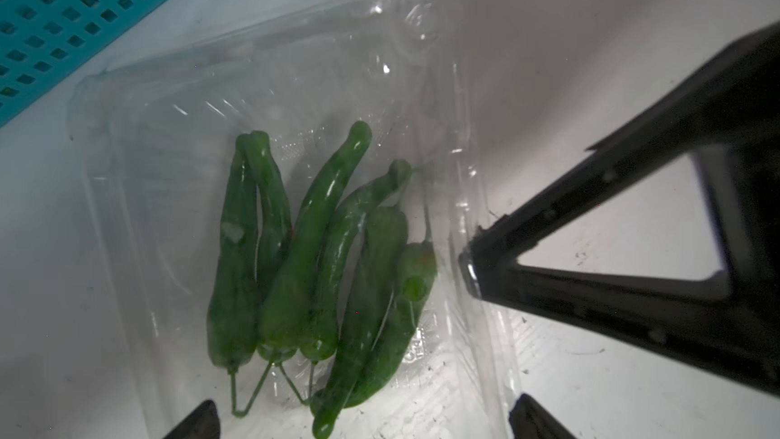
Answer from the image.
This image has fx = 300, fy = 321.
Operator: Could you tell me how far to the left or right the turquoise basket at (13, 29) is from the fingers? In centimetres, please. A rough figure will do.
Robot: About 15 centimetres to the left, I think.
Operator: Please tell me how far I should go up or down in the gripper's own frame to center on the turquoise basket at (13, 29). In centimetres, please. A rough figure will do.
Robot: Move 11 centimetres up.
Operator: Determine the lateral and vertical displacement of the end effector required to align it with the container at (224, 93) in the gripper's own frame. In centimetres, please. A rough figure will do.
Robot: Move the gripper 8 centimetres to the left and 8 centimetres up.
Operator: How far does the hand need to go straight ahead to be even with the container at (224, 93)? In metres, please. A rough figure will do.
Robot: Roughly 0.13 metres ahead of the tips.
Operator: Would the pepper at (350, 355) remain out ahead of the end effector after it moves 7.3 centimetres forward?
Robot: no
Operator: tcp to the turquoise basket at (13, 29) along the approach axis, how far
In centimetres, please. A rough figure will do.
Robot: Looks like 9 centimetres.
